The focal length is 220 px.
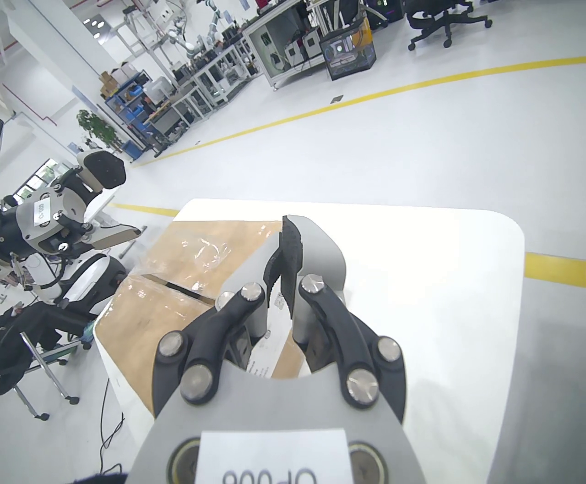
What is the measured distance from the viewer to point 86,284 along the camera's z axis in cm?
186.5

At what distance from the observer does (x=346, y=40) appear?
214.9cm

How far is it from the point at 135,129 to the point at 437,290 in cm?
684.0

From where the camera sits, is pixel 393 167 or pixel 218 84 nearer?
pixel 393 167

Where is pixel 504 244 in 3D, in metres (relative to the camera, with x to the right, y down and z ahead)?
(0.297, 0.015, 0.271)

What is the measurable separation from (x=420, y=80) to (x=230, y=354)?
7.557 feet

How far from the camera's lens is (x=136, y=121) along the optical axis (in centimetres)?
506.8

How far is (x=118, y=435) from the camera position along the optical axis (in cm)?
114.2

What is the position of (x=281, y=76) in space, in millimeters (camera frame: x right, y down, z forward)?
(-33, -2290, 3117)

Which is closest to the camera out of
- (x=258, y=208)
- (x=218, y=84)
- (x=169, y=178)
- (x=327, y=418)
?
(x=327, y=418)

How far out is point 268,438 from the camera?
0.048m

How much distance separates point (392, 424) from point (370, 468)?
11mm

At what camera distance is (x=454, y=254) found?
0.979ft

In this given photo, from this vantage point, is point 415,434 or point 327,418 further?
point 415,434

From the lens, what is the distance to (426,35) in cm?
186.3

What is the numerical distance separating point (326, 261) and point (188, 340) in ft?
0.198

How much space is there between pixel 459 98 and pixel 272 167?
147.2cm

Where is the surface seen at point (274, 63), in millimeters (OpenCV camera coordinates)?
(-132, -2490, 3106)

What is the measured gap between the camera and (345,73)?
237.3 cm

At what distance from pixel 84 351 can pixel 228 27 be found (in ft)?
19.526

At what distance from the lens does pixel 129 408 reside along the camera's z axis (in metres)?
0.433

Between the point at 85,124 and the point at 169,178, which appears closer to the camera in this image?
the point at 169,178

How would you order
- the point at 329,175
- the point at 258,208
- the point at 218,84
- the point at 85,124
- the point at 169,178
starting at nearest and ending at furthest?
the point at 258,208
the point at 329,175
the point at 169,178
the point at 218,84
the point at 85,124
